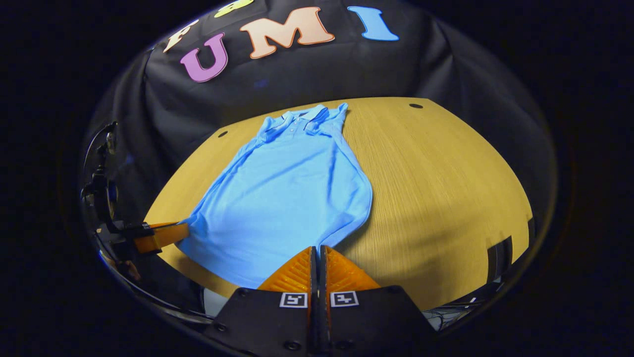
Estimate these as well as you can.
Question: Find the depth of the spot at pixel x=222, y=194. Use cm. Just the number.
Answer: 30.0

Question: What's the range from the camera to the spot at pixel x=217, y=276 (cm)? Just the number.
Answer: 16.8

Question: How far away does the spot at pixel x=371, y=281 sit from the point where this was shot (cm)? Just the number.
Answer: 8.1

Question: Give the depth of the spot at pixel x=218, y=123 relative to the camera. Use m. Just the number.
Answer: 0.656

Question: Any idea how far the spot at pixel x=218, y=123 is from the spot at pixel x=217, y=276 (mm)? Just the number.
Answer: 797

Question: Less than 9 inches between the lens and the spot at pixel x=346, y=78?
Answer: nope

